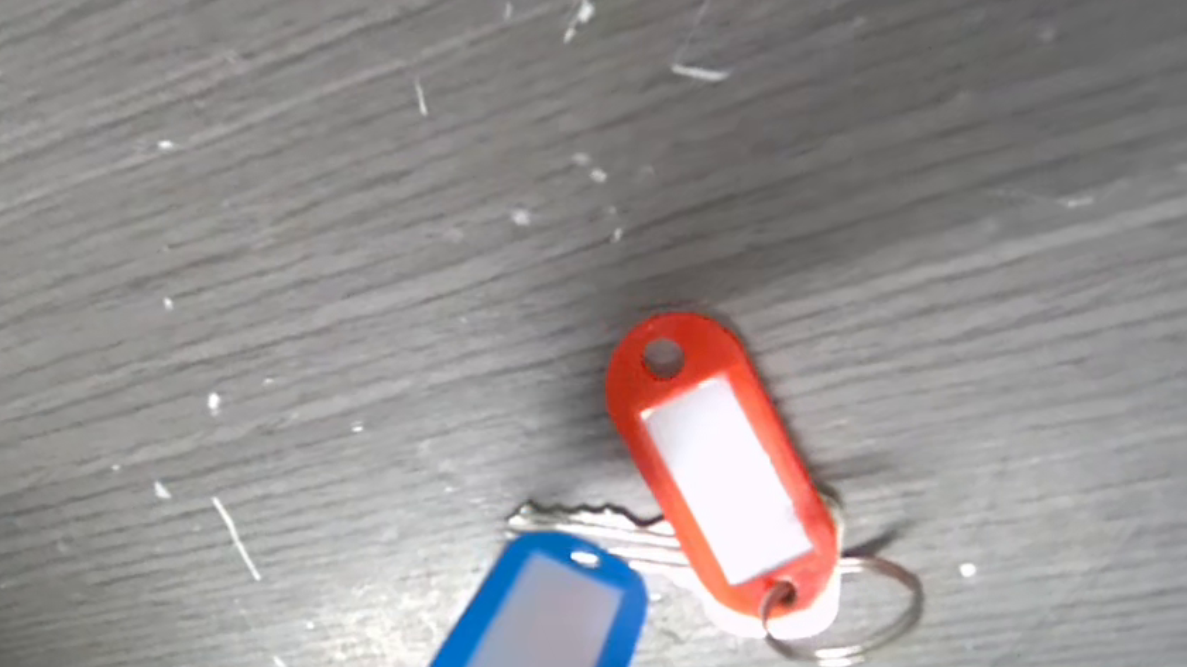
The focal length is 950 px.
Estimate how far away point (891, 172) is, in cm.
13.0
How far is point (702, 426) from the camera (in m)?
0.141
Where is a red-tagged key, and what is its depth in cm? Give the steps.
Pixel: (682, 388)
Edges: (645, 322), (796, 606)
Size in pixels = sqrt((796 - 645)^2 + (606 - 322)^2) = 322 px
Physical size: about 4.8 cm
Distance from the camera = focal length * physical size / size in pixels = 950 * 4.8 / 322 = 14.2 cm
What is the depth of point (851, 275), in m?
0.135
